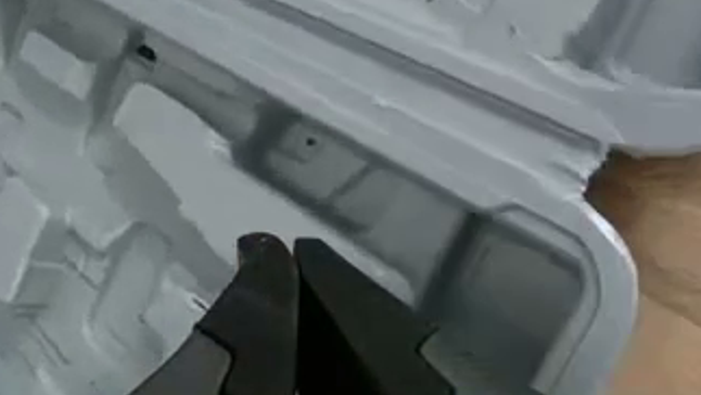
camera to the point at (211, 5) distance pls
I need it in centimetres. Roughly 14.4 cm.
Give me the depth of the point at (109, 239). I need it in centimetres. Estimated at 16.6 cm.
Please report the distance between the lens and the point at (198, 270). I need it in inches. Estimated at 6.0 in.
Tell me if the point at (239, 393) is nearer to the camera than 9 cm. Yes
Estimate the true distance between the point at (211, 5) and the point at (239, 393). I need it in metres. Around 0.103 m, point to point.
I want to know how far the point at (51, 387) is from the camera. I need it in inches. Its depth is about 6.8 in.
